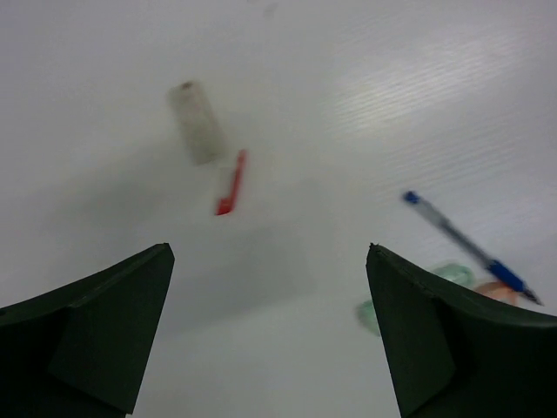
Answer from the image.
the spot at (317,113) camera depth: 9.3 inches
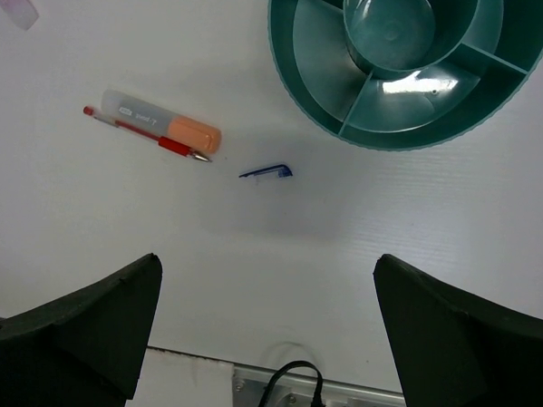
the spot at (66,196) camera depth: 15.4 inches
